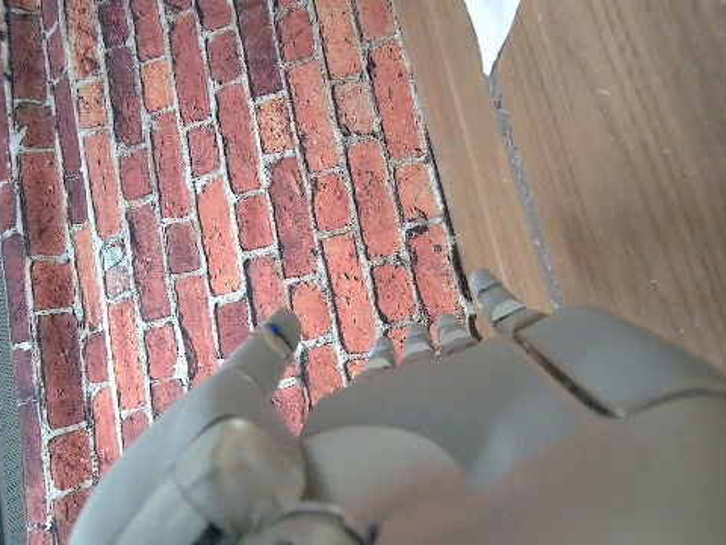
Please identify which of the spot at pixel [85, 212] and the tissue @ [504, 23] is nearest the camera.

The closer one is the tissue @ [504, 23].

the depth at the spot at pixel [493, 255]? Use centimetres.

Maybe 35.8 centimetres.

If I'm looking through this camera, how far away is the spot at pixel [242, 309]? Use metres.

About 0.555 metres.

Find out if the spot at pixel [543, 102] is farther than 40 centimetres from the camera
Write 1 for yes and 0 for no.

0

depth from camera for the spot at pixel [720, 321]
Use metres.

Estimated at 0.123 metres.

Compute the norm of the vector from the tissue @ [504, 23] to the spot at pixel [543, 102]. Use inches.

roughly 2.5 inches

